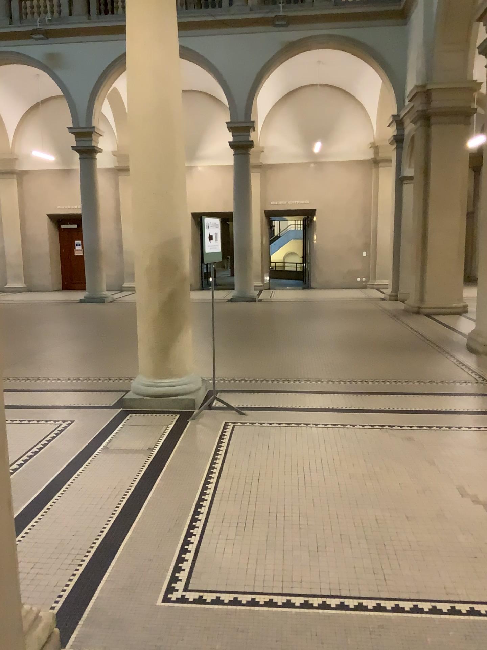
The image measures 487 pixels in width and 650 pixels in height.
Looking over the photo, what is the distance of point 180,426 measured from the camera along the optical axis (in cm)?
466

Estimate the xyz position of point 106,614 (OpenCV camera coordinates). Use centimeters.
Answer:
(-58, 127, 231)

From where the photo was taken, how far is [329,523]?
303 centimetres

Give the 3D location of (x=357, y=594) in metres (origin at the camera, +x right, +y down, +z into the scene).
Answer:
(0.52, 1.24, 2.41)

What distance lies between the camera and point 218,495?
3387mm

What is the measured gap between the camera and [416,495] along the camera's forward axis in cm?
334

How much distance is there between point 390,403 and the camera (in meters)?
5.00

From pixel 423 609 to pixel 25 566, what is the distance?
187 centimetres

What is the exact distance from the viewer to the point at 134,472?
3732 mm

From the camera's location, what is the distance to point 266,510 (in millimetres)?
3189

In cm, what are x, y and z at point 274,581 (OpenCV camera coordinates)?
(15, 123, 251)

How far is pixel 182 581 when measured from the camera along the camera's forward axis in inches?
99.3

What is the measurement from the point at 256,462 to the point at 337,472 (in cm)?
59

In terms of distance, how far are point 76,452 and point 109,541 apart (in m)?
1.33

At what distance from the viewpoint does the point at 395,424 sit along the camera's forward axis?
4.59 metres
